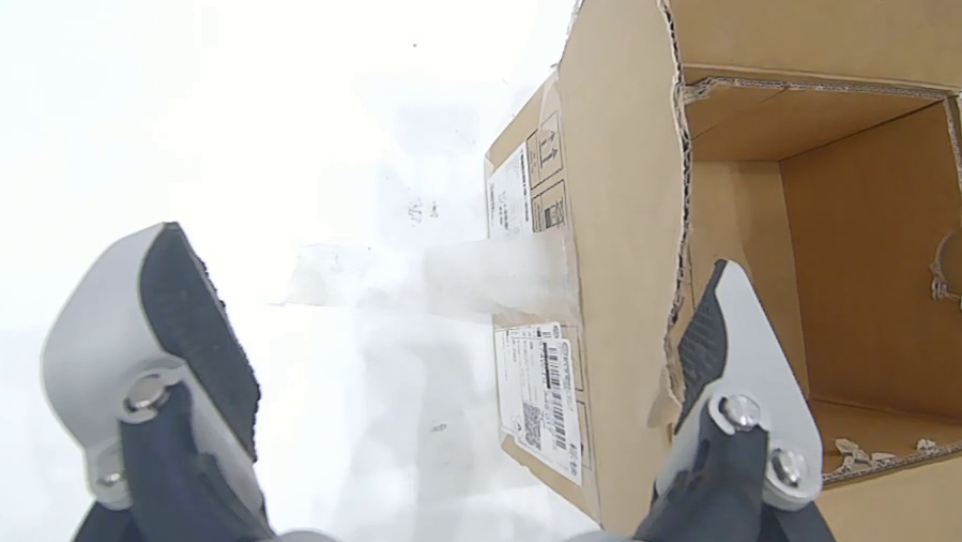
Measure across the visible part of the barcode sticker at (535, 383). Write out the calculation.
True size ≈ 7.7 cm
Edges: (529, 326), (544, 462)
Apparent size = √((544 - 529)² + (462 - 326)²) = 137 px
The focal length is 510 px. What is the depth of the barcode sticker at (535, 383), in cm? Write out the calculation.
Depth = focal length · true size / apparent size = 510 · 7.7 / 137 = 28.7 cm
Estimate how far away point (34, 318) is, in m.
0.332
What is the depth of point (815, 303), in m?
0.457
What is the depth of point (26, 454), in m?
0.320
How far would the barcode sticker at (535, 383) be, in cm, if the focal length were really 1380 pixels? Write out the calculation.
Depth = focal length · true size / apparent size = 1380 · 7.7 / 137 = 77.6 cm
